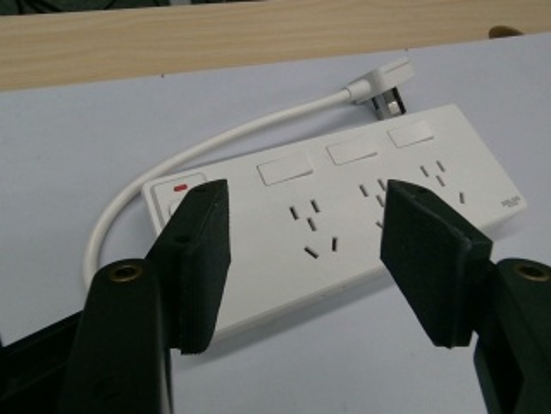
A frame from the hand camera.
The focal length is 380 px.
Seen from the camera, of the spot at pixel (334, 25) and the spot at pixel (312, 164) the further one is the spot at pixel (334, 25).
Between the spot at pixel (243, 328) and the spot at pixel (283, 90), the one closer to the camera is the spot at pixel (243, 328).
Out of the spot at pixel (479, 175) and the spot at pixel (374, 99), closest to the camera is the spot at pixel (479, 175).
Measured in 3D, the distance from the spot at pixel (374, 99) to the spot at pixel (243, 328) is 179 millimeters.
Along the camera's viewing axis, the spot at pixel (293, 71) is 279 millimeters out.
